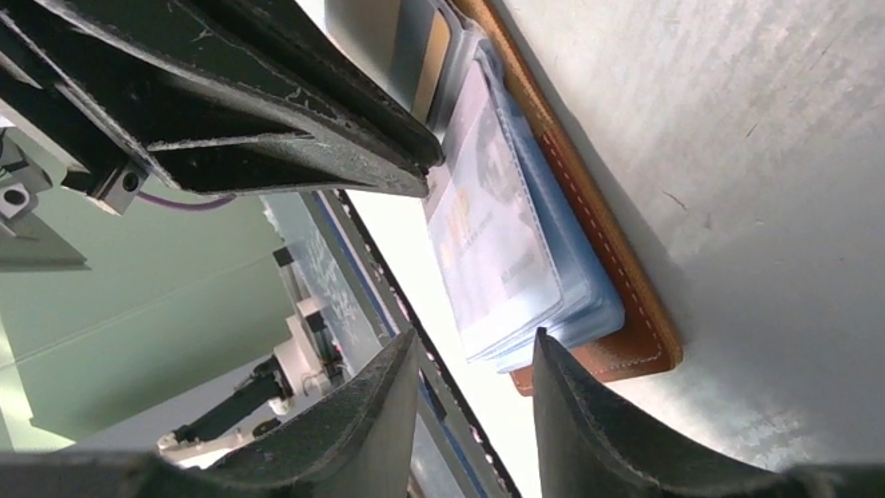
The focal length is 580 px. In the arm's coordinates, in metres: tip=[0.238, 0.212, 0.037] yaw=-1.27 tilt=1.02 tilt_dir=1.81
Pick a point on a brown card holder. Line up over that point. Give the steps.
Brown card holder: pixel (638, 351)
Where the gripper would land: (512, 325)
Offset right in the picture ≈ 0.031 m
Offset up in the picture ≈ 0.016 m (as if seen from straight overhead; perspective puts the point's pixel below the landing spot)
Picture right, in the arm's axes = (cos(yaw), sin(yaw)) = (cos(-1.27), sin(-1.27)) = (0.296, -0.955)
Picture up, in the arm's axes = (-sin(yaw), cos(yaw)) = (0.955, 0.296)
Move = offset right · picture right + offset up · picture up = 0.031 · (0.296, -0.955) + 0.016 · (0.955, 0.296) = (0.024, -0.025) m
New position = tip + move = (0.238, 0.212) + (0.024, -0.025) = (0.262, 0.187) m
Distance to move = √(0.024² + (-0.025)²) = 0.035 m
Lined up to begin with (within 0.02 m)? 0.035 ≥ 0.02, so no
